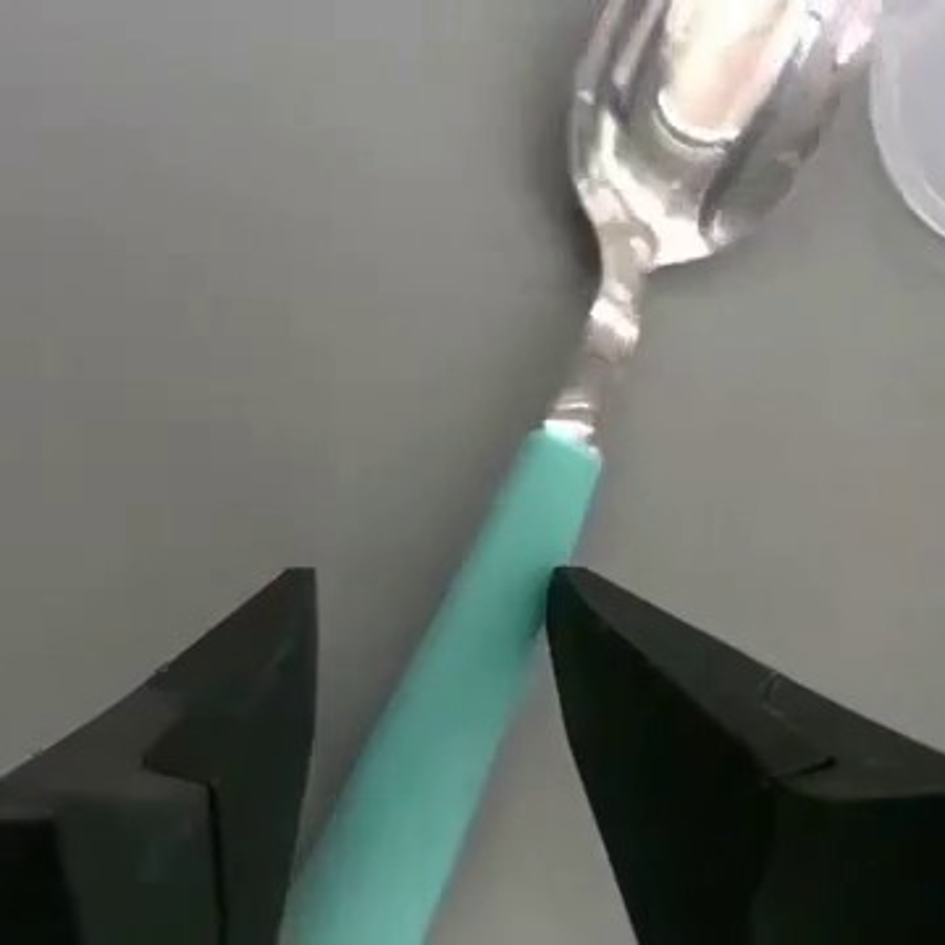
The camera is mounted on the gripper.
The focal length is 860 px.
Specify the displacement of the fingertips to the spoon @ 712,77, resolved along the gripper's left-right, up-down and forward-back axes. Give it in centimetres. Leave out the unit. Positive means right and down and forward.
(+3.9, -6.5, +3.9)

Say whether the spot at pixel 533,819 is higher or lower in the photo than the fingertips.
lower

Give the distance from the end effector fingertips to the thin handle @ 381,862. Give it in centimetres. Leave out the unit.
3.4

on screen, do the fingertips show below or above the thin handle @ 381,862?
above

